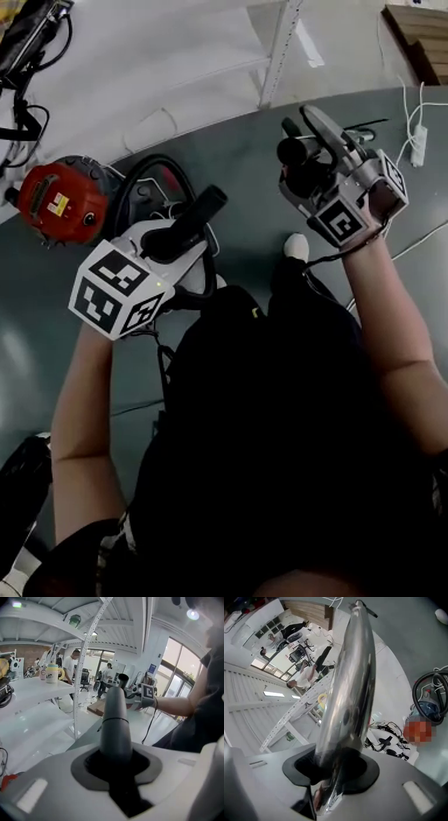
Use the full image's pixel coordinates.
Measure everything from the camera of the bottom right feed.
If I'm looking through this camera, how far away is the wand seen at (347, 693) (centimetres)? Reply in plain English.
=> Close to 6.4cm.
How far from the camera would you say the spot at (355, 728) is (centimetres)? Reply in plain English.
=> 6.7cm or so.
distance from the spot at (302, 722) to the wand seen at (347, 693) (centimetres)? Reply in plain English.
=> About 74.0cm apart.
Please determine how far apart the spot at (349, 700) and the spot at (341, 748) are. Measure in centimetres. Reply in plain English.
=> I'd say 5.0cm.
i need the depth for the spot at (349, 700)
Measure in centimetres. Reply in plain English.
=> Maybe 6.4cm.
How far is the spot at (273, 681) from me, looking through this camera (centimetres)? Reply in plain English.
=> The spot at (273, 681) sits about 292.9cm away.
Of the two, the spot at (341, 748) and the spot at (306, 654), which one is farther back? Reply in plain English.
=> My answer is the spot at (306, 654).
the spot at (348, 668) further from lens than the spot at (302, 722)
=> No.
